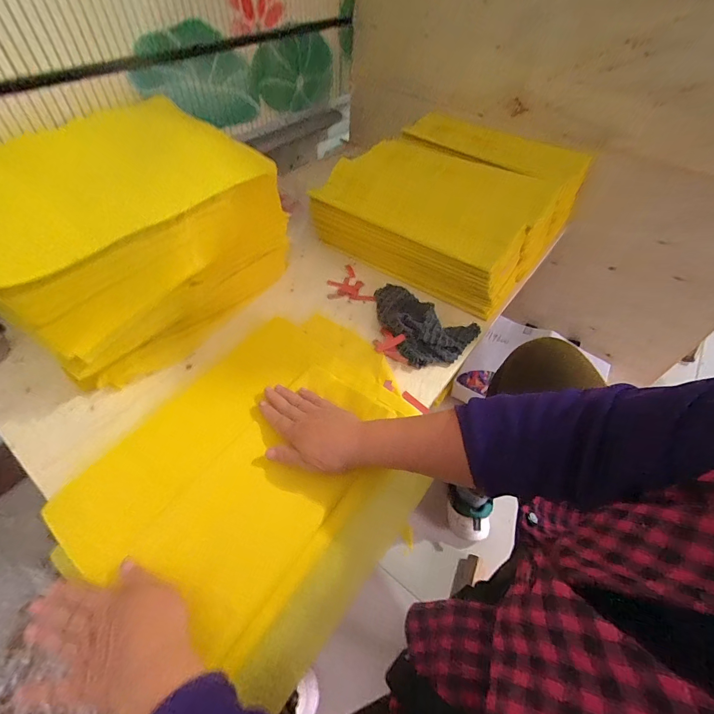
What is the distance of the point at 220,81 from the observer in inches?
27.41

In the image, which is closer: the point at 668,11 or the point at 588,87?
the point at 668,11

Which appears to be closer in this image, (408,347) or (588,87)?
(408,347)

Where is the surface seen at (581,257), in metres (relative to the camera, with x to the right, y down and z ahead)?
(0.530, -0.235, 0.856)

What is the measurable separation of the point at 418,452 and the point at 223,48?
79.5 cm

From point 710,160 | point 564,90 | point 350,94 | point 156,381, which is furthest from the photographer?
point 350,94

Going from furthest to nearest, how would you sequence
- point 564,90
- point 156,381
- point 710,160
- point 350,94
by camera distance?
point 350,94
point 564,90
point 710,160
point 156,381

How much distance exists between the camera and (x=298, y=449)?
0.403 metres

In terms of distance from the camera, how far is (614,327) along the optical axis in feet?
2.953

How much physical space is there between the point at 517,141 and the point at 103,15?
77.4 centimetres

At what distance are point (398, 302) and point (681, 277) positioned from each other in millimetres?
659

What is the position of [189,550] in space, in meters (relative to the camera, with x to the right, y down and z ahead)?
(-0.175, 0.202, 0.378)

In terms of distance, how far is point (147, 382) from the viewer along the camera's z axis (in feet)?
1.679

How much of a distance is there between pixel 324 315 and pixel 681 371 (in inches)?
33.78

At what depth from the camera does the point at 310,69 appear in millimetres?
853

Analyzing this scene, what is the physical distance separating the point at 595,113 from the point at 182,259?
885mm

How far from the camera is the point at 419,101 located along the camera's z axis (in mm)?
1033

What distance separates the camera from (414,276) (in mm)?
641

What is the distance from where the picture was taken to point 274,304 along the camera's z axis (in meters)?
0.615

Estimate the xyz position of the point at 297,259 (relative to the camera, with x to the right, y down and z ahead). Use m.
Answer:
(-0.117, -0.192, 0.715)

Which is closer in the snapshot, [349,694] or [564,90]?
[349,694]

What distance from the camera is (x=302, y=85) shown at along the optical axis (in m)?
0.867

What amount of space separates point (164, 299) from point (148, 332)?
50 millimetres
